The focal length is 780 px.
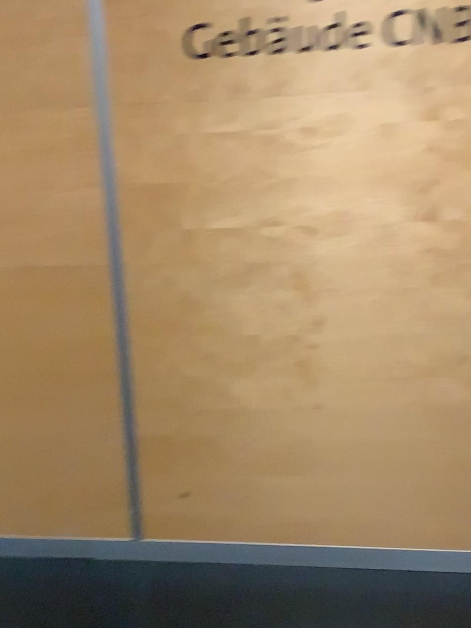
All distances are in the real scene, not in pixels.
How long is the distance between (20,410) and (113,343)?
1.39 ft

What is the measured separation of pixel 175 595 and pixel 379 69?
1773 millimetres

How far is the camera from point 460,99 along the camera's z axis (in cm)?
232

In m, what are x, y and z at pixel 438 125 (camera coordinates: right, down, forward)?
(0.60, -0.56, 2.35)

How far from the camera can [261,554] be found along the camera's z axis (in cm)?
273

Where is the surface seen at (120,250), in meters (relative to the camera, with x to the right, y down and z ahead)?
(-0.37, -0.20, 2.53)

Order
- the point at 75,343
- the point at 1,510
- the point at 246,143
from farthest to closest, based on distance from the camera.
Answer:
the point at 1,510 > the point at 75,343 > the point at 246,143

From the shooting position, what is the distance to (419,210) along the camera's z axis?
2.41m

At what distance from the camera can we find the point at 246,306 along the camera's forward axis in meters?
2.53

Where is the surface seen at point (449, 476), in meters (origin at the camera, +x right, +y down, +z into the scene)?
(0.71, 0.54, 2.59)

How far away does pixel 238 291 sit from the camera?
253 centimetres

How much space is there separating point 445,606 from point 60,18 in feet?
7.11

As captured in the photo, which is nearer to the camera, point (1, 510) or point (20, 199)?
point (20, 199)

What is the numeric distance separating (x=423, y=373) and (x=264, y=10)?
1.21 m

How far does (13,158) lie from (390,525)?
5.70 ft

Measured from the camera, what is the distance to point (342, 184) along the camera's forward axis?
2417mm

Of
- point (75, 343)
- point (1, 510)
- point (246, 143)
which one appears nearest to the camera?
point (246, 143)

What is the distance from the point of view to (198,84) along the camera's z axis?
7.83ft

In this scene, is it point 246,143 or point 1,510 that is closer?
point 246,143

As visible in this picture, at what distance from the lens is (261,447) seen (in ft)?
8.66

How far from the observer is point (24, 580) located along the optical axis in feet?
8.71

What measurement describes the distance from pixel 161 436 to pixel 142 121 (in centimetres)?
104
